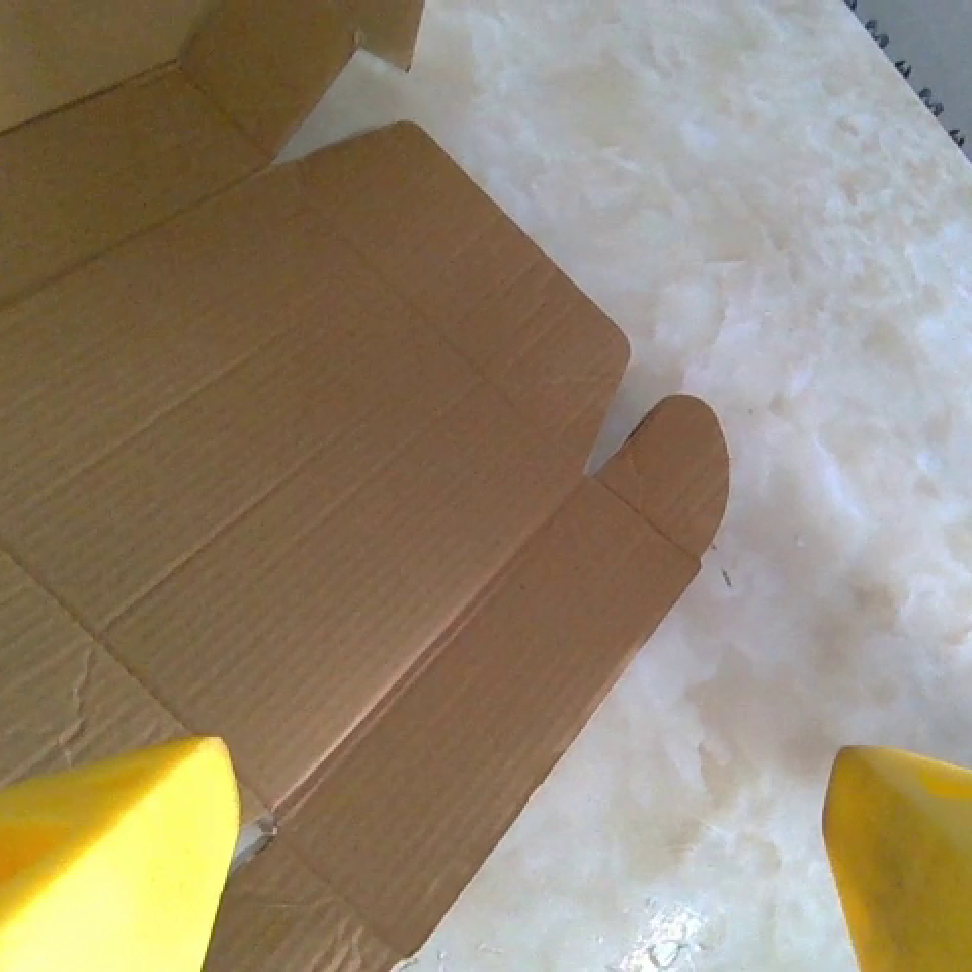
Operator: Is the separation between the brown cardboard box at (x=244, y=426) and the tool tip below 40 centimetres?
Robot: Yep
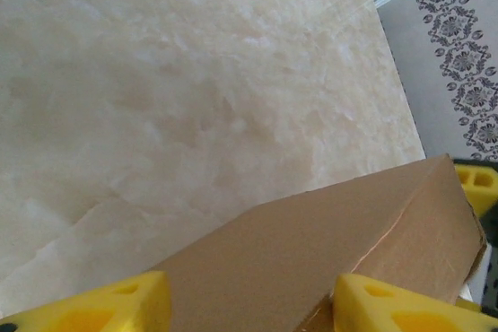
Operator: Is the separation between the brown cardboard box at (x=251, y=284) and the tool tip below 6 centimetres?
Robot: Yep
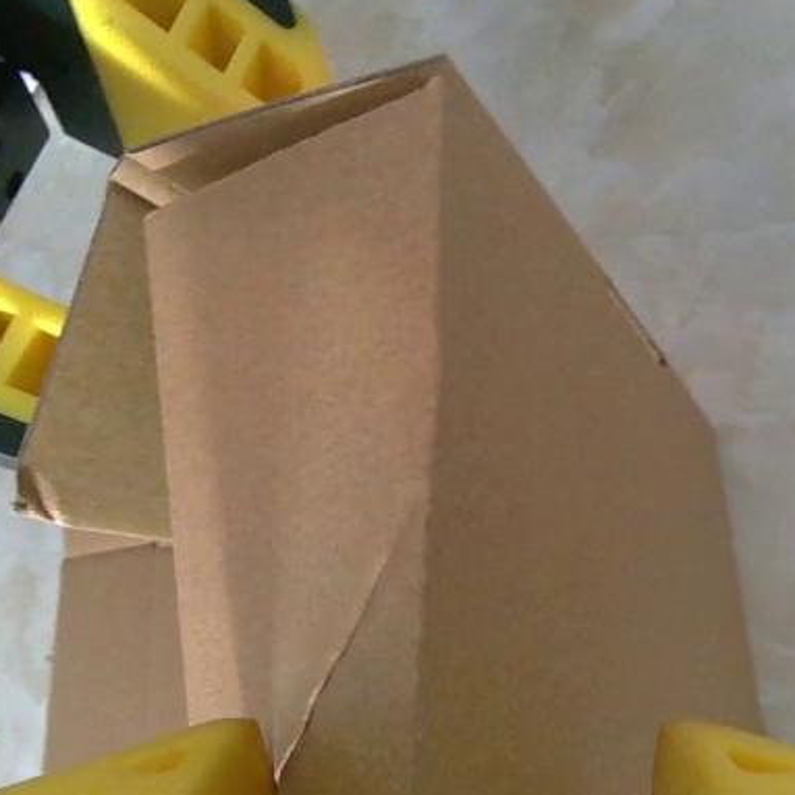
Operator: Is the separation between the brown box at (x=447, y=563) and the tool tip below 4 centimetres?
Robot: Yep
